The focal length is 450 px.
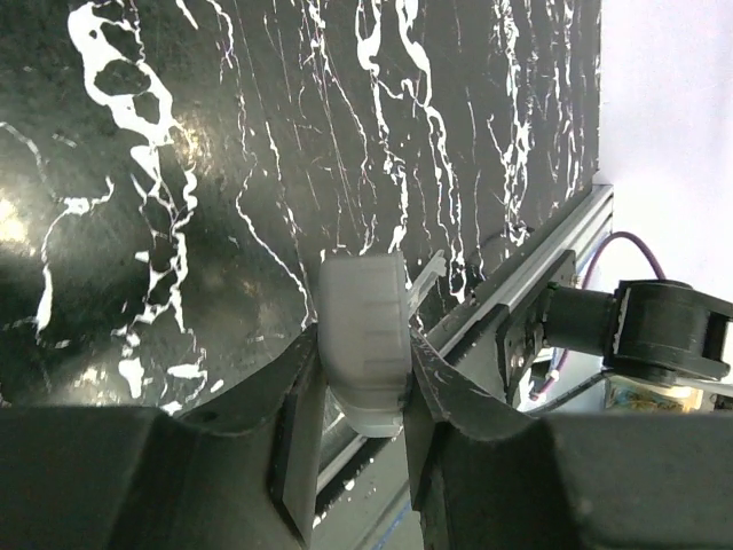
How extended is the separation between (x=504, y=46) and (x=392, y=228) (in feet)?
0.631

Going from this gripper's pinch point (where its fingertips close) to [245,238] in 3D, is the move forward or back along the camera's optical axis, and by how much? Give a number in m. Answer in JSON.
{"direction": "forward", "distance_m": 0.036}

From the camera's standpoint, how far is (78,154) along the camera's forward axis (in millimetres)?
136

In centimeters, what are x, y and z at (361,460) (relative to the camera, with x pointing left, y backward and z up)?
(0.4, -26.9, -10.9)

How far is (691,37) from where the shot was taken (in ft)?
1.713

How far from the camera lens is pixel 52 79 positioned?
5.05 inches

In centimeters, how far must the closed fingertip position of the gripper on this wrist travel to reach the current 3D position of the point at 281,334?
6.9

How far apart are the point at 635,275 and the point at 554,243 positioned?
0.939 ft

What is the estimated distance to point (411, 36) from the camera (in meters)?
0.253

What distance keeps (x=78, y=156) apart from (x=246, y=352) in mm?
97

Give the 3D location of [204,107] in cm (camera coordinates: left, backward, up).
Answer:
(6.1, -16.5, 6.4)

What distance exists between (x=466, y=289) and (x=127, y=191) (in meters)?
0.253

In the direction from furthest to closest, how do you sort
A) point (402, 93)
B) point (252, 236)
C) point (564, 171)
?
1. point (564, 171)
2. point (402, 93)
3. point (252, 236)

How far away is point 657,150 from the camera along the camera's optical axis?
0.594 metres

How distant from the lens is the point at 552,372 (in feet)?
1.661

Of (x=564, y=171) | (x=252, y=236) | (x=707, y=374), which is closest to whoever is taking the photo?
(x=252, y=236)

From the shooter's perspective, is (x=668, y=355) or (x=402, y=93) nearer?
(x=402, y=93)

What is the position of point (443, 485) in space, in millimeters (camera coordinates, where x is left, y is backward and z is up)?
(-10, -60, -28)

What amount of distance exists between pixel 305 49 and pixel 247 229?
8.5 cm

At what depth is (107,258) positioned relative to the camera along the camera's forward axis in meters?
0.145

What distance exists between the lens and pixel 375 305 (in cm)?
11.4

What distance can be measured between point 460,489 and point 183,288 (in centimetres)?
14.0

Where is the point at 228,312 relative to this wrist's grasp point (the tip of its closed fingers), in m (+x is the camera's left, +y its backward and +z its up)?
(0.055, -0.034, 0.006)

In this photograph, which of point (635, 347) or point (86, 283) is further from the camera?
point (635, 347)

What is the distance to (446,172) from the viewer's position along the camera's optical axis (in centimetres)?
29.8

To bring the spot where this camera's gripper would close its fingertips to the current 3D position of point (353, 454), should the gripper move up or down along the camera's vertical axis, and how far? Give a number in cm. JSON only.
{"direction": "down", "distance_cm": 8.6}

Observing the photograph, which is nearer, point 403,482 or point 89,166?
point 89,166
